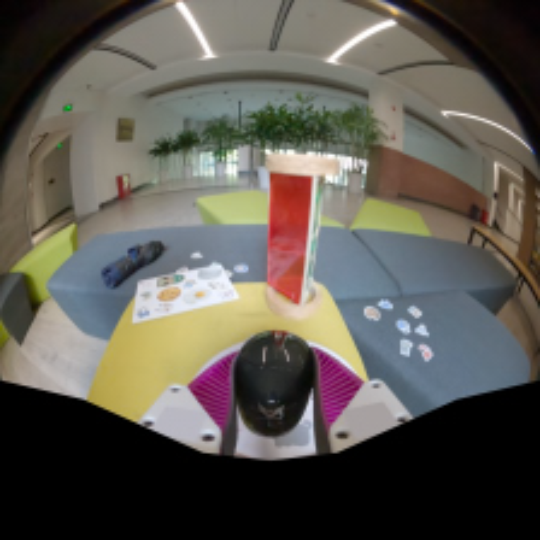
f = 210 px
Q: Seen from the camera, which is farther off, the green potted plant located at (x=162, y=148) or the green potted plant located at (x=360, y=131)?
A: The green potted plant located at (x=162, y=148) is further away.
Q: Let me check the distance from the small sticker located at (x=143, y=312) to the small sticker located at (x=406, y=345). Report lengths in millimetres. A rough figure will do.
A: Looks like 511 millimeters.
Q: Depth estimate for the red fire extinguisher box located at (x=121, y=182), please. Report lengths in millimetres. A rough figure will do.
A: 3807 millimeters from the camera.
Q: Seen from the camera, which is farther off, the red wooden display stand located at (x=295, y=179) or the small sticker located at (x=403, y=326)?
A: The small sticker.
